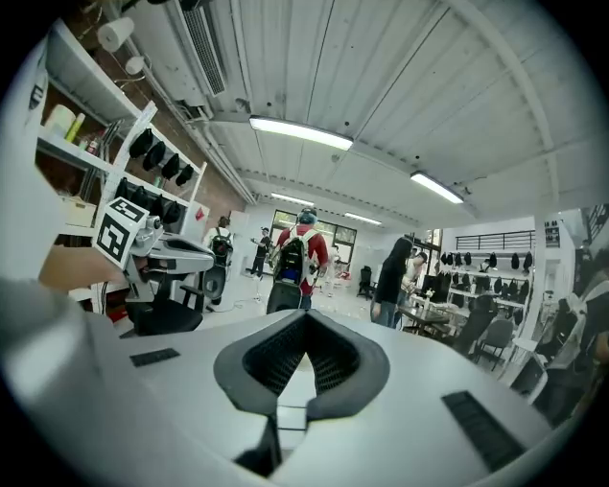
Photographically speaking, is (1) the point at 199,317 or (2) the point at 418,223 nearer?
(1) the point at 199,317

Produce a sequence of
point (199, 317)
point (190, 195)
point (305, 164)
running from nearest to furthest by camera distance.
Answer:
point (199, 317) < point (190, 195) < point (305, 164)

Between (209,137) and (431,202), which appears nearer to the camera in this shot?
(209,137)

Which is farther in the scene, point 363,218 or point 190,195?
point 363,218

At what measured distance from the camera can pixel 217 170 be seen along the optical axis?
114.62 inches

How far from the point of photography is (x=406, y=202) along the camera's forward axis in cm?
321.0

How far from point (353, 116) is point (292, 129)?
777 mm

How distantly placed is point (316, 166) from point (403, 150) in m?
1.664

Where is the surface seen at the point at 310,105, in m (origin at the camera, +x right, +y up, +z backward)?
(0.067, 1.684, -1.368)

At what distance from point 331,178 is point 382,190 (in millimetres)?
1223

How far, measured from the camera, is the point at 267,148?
244.7 cm

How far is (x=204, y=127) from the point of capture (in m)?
1.493

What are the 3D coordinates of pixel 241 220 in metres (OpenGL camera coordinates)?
(-1.970, 0.698, -4.275)

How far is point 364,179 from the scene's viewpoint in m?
2.812

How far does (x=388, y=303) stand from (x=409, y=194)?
261.8 centimetres

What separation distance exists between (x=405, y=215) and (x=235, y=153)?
196.07 inches

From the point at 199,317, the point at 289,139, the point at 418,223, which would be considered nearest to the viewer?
the point at 199,317

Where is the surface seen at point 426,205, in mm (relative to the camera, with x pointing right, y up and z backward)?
(3056, 941, -2937)

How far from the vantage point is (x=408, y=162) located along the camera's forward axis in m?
1.841

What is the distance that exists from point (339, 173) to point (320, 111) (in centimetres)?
150.0

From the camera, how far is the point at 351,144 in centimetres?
145.2

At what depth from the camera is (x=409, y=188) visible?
2538 mm

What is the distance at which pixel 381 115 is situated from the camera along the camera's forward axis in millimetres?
1236
